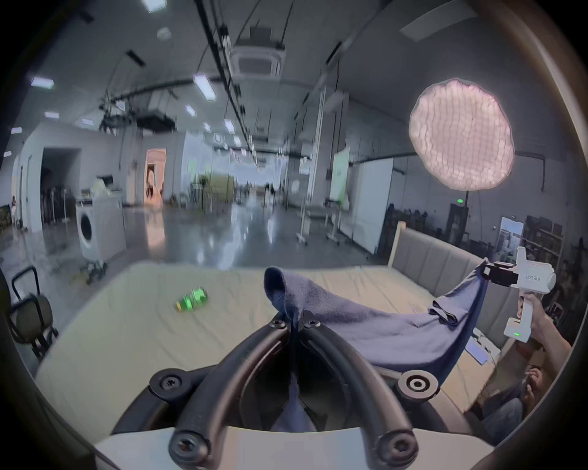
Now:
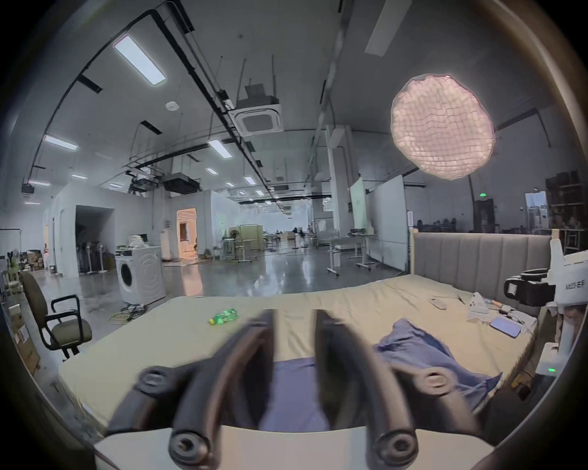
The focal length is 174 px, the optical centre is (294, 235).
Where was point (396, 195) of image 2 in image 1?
[381, 177]
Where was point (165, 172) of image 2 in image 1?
[141, 108]
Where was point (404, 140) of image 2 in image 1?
[419, 132]
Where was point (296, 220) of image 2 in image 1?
[268, 175]
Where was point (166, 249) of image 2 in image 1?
[131, 192]
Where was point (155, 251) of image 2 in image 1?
[117, 200]
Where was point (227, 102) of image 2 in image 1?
[225, 38]
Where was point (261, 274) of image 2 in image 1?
[226, 229]
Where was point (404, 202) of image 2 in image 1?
[389, 188]
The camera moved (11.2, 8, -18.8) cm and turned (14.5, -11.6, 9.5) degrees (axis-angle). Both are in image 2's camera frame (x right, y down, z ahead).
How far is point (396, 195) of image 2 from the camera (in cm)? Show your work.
Same point in image 1: (381, 177)
Lens distortion: too large to triangulate
Depth ≈ 288.3 cm
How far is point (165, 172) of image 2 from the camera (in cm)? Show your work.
Same point in image 1: (141, 108)
Lens distortion: too large to triangulate
Depth ≈ 593.6 cm
